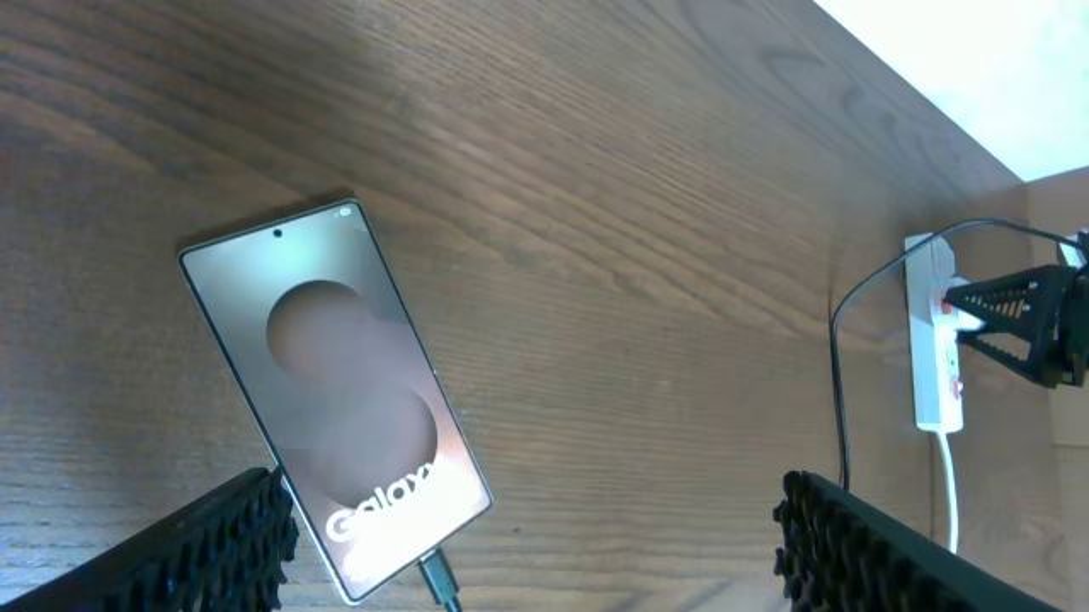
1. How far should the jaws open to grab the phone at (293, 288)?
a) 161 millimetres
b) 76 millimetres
b) 76 millimetres
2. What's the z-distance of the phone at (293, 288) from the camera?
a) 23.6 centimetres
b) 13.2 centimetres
a) 23.6 centimetres
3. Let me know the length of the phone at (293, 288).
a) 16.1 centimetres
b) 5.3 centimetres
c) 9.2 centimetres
a) 16.1 centimetres
